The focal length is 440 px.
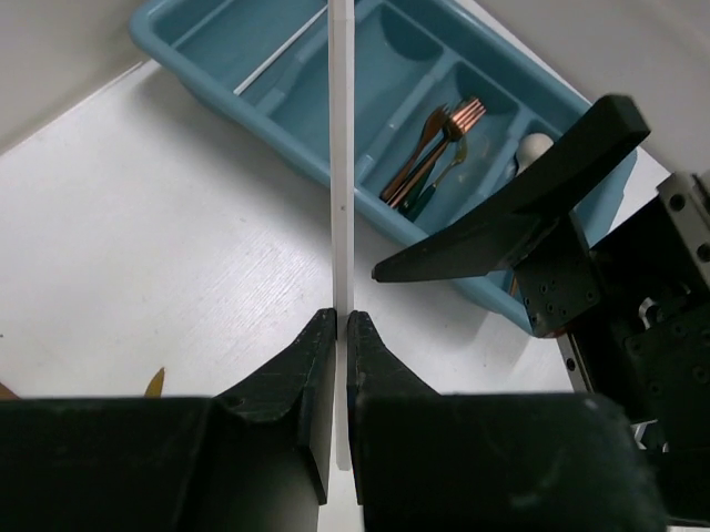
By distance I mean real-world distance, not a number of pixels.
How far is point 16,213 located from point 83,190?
6.2 cm

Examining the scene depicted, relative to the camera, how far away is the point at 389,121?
457 mm

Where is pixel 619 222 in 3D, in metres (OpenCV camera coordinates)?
(0.370, -0.071, 0.610)

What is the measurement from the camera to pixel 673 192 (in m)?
0.15

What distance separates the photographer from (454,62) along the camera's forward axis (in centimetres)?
53.1

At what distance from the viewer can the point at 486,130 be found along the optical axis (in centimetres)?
56.2

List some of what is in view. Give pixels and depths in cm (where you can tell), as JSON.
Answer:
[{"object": "white stick", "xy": [342, 188], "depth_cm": 11.7}, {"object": "copper fork", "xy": [454, 116], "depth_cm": 54.6}, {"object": "teal tray", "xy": [223, 67], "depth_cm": 48.9}, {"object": "cream-white spoon", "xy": [535, 147]}]

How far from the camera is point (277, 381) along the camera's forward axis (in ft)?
0.28

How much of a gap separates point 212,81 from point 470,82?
1.052 feet

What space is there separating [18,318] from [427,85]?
46.8 cm

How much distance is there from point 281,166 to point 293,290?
146mm

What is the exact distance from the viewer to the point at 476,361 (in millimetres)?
492

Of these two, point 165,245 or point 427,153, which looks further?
point 427,153

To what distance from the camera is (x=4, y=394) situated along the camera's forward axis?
0.37m

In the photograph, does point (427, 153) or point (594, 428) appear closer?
point (594, 428)

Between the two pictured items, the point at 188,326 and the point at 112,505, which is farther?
the point at 188,326

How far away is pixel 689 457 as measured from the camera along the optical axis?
127 millimetres

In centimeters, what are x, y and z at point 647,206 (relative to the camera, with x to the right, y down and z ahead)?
(11.1, -2.5, 16.6)
